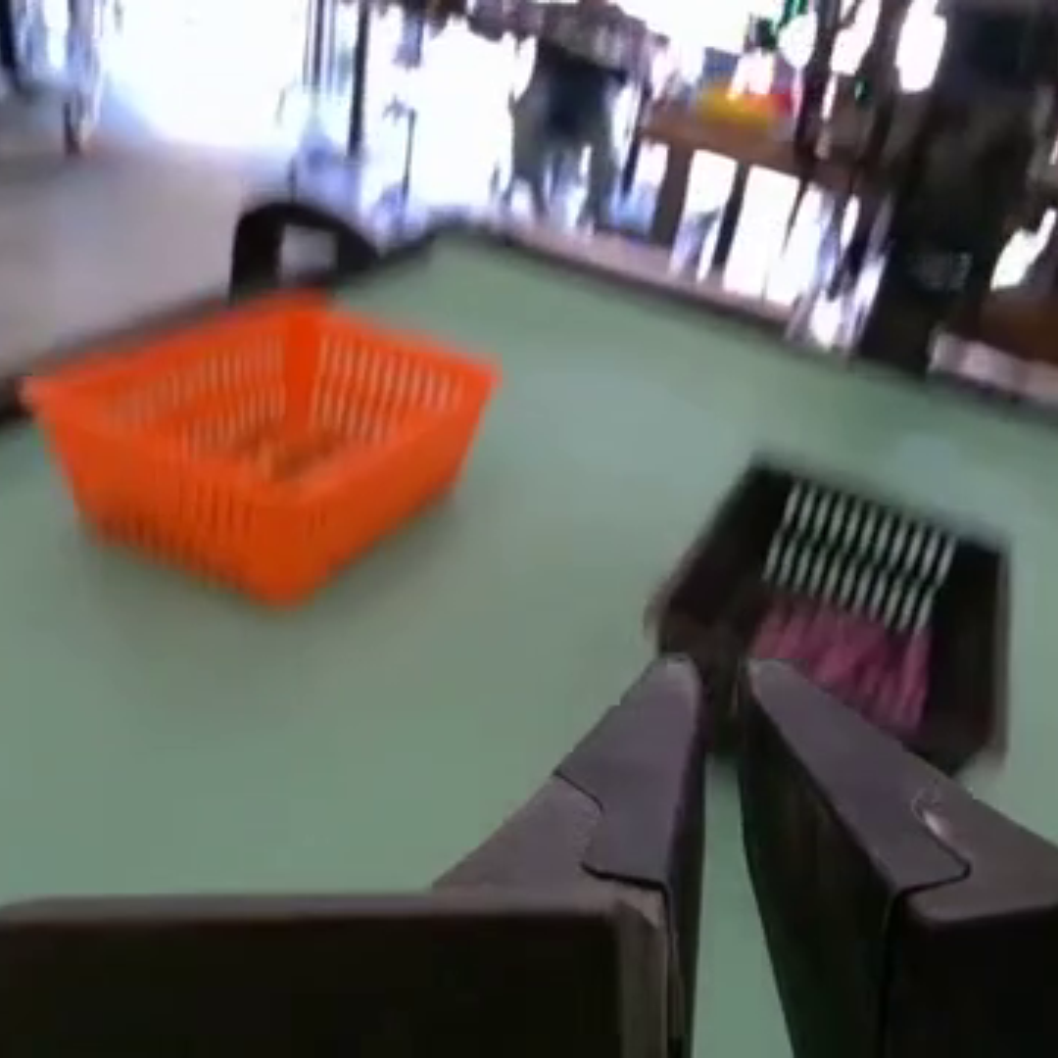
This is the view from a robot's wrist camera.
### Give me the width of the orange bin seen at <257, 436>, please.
around 13.7 cm

